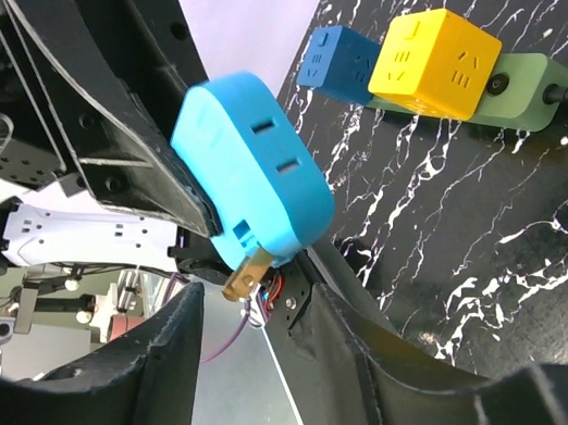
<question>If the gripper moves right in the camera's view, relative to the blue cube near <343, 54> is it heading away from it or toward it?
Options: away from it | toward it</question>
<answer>toward it</answer>
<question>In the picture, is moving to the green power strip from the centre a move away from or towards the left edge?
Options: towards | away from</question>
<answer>away from</answer>
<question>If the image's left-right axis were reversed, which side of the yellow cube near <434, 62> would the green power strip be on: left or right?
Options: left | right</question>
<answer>left</answer>
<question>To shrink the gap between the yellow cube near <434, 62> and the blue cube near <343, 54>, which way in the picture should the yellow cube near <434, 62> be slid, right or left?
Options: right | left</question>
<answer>left</answer>
